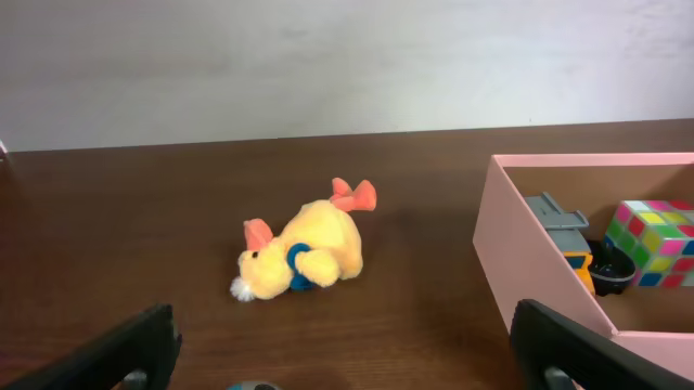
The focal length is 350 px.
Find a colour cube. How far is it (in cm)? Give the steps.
Position in the image: (652, 225)
Opposite edges: (648, 200), (648, 285)
Size in the image = 285 - 200 = 85 px
True size ≈ 7.6 cm
Distance from the camera = focal length * true size / size in the image = 350 * 7.6 / 85 = 31.3 cm
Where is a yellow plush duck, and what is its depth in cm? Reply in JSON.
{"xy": [295, 260], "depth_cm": 29.6}
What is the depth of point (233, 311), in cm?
30.7
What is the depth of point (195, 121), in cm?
59.4
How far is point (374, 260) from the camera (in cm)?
35.4
